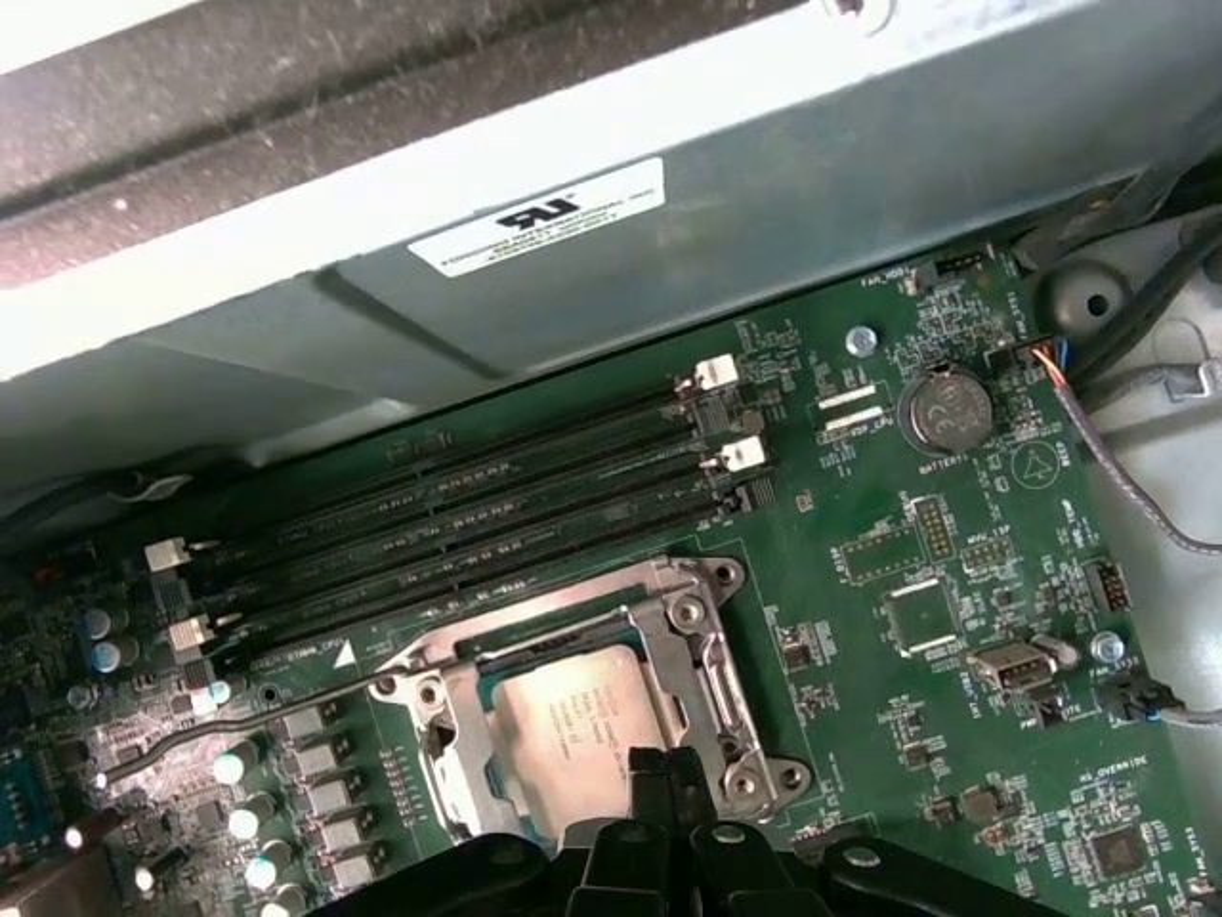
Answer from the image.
What is the depth value of the seated chip at (919, 610)? Roughly is fine. 0.20 metres
